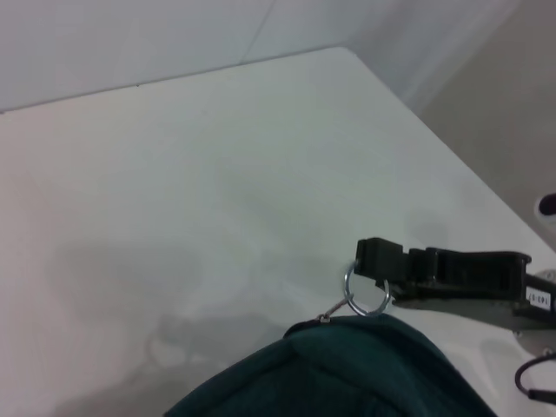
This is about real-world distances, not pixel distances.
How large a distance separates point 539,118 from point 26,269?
1483mm

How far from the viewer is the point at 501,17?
130.9cm

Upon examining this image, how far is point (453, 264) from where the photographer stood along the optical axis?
31.2 centimetres

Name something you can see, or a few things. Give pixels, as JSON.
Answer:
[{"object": "ring", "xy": [367, 294]}]

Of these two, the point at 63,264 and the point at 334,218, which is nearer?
the point at 63,264

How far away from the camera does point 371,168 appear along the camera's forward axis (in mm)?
606

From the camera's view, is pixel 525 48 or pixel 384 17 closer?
pixel 384 17

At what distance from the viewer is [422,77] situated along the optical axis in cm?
123.8

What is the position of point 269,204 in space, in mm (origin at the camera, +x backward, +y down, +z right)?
(-494, -6, -3)

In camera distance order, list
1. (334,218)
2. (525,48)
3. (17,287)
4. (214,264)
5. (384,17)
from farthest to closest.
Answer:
1. (525,48)
2. (384,17)
3. (334,218)
4. (214,264)
5. (17,287)

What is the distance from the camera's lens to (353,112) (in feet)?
2.15

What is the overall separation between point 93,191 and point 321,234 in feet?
0.70

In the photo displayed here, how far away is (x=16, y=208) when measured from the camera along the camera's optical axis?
366 mm

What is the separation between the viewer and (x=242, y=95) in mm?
565

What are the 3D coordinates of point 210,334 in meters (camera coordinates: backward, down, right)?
(-0.386, 0.090, -0.045)

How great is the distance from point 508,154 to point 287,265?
1.32 m

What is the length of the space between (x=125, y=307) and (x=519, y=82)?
1416 millimetres

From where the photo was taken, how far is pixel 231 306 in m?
0.41
